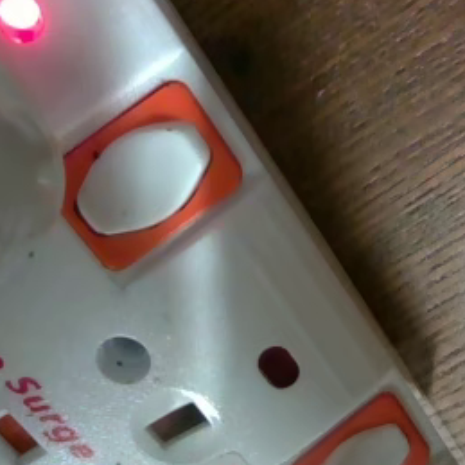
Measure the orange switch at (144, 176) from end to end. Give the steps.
True span ≈ 2.2 cm
Edge pixels: (71, 227), (214, 128)
Span in the image = sqrt((214 - 71)^2 + (227 - 128)^2) = 174 px
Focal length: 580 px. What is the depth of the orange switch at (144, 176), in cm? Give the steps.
Depth = focal length * true span / span in the image = 580 * 2.2 / 174 = 7.3 cm
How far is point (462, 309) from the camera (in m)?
0.106
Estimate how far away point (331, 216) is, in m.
0.098
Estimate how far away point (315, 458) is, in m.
0.087
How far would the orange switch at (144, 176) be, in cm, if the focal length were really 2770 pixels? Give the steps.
Depth = focal length * true span / span in the image = 2770 * 2.2 / 174 = 35.0 cm
